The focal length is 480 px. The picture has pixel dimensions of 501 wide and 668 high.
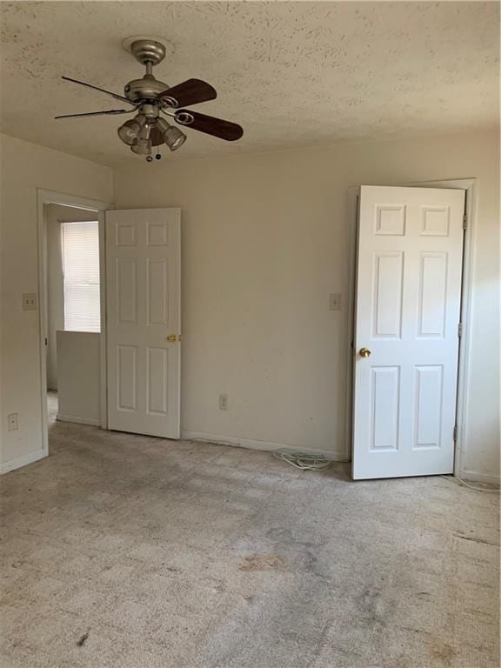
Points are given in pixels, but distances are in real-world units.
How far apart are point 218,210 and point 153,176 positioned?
75cm

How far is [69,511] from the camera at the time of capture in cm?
299

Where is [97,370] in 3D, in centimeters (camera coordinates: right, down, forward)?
(-151, 37, 473)

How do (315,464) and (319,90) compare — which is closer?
(319,90)

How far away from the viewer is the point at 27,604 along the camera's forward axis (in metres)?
2.13

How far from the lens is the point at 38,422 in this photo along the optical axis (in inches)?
152

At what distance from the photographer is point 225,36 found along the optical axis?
2.05 meters

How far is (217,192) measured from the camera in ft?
13.4

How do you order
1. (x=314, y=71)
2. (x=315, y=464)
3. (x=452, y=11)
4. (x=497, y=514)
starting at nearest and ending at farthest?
(x=452, y=11), (x=314, y=71), (x=497, y=514), (x=315, y=464)

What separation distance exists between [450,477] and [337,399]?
987mm

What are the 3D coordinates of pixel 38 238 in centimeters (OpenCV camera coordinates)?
(-167, -75, 376)

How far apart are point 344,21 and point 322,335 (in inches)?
90.9

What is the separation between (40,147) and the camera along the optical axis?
3746 mm

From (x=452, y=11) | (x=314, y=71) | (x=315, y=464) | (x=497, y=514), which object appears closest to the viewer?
(x=452, y=11)

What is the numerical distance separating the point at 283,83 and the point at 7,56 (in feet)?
4.46

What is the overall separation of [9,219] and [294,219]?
7.09 ft

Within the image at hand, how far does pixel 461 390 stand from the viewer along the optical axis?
11.5 feet

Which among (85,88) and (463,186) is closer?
(85,88)

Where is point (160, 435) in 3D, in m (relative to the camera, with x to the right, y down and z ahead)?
(-0.83, 0.93, 4.38)

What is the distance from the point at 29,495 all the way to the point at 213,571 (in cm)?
154

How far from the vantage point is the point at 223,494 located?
10.6 ft

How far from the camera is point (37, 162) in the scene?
147 inches

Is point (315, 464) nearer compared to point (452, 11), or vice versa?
point (452, 11)
